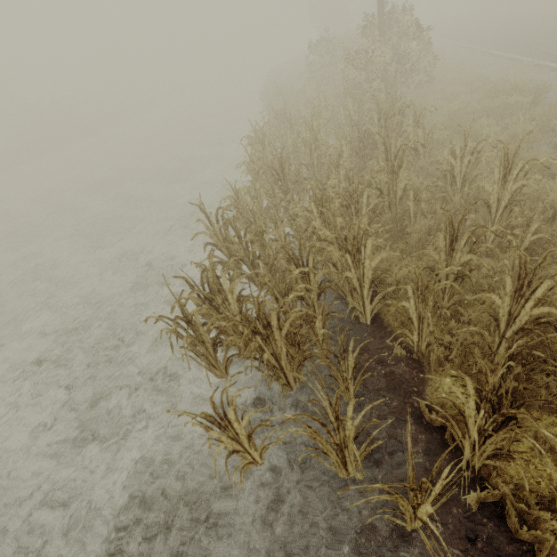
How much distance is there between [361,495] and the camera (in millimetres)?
2956

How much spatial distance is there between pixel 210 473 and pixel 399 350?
116 inches

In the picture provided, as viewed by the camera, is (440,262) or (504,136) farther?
(504,136)

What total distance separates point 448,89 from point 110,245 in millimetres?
14316

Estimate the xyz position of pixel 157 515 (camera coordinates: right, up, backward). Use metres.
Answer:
(-1.42, -2.79, -3.33)

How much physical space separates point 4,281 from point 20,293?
5.69ft

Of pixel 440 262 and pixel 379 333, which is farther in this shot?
pixel 379 333

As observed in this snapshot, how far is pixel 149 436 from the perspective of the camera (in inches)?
162

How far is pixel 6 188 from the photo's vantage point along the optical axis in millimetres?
25165

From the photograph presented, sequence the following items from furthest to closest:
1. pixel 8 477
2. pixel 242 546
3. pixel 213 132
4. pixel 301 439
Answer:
pixel 213 132 → pixel 8 477 → pixel 301 439 → pixel 242 546

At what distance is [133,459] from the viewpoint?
12.9 feet

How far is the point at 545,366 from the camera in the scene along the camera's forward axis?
243 cm

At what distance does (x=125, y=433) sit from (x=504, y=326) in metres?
5.24

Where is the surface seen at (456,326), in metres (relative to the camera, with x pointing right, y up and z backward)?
(2.34, -0.64, -3.74)

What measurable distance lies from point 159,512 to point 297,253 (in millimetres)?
5030

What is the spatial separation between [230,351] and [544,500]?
13.3 ft

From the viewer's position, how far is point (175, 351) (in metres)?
5.27

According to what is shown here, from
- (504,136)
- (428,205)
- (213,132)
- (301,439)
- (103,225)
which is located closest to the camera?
(301,439)

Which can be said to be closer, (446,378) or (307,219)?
(446,378)

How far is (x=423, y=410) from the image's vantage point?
10.6 feet

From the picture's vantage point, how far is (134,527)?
3.30 m

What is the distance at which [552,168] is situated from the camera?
19.6 feet

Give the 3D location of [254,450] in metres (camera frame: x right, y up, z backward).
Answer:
(-0.28, -2.04, -3.36)
